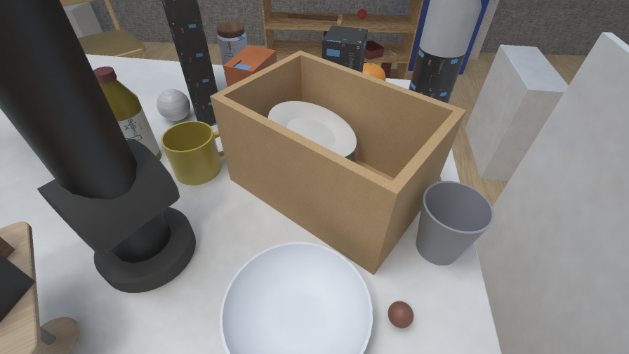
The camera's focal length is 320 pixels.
> If I'm looking through this camera, how far away is the ball at 400,314?
A) 27.6 in B) 15.1 in C) 8.3 in D) 4.5 in
B
> Give the depth of the bowl at 296,304 relative to the camera.
A) 16.4 in B) 65.9 in C) 132.0 in D) 32.9 in
A
> The mug at 195,160 is how far from the camera?
A) 21.0 in B) 37.3 in
A
> distance camera the spot at 300,338
A) 7.7 in B) 15.3 in
B
> The mug at 195,160 is how far from the spot at 62,128?
A) 15.6 in B) 10.4 in C) 23.3 in
B
> Along the viewing direction, how far away is the spot at 290,218?
A) 113.1 in B) 20.2 in C) 63.8 in D) 35.9 in
B
> Which has the larger distance to the camera, the spot at 62,128 or the spot at 402,328?
A) the spot at 402,328 B) the spot at 62,128
A
